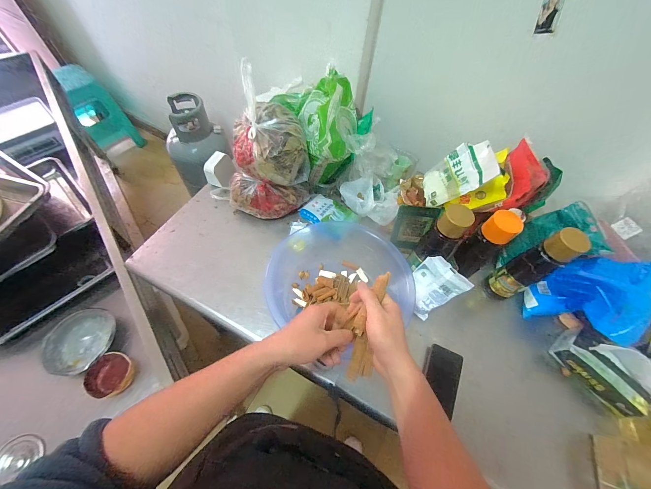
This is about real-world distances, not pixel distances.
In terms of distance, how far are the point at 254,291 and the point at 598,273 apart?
79.6cm

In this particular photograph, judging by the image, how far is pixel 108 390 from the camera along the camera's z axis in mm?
669

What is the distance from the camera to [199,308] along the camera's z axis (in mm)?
682

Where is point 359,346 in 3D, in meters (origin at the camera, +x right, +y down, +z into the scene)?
(0.051, 0.151, 0.407)

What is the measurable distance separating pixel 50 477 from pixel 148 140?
1469mm

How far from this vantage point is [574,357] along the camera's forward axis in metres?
0.596

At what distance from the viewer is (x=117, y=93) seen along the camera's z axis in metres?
1.185

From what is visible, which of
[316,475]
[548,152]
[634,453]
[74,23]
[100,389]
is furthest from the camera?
[74,23]

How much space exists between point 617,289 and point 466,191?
1.196 ft

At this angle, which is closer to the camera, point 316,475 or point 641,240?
point 316,475

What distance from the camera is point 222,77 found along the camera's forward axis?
1.100 m

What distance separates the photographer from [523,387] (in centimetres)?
65.0

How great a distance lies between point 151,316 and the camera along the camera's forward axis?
77.5cm

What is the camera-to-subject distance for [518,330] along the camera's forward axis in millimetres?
689

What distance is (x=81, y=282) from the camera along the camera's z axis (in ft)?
2.493

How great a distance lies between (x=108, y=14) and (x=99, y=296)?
1.017m

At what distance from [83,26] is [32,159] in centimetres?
57.3

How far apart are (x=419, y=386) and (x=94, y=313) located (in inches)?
33.16

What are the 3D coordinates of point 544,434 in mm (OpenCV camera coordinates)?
(475, 412, 595)

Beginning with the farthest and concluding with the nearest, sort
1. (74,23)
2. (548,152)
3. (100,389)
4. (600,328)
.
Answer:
(74,23), (548,152), (100,389), (600,328)

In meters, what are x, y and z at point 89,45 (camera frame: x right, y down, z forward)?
(-0.882, -0.744, 1.028)

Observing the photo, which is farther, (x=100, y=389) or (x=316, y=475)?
(x=100, y=389)

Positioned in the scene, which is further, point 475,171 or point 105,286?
point 105,286
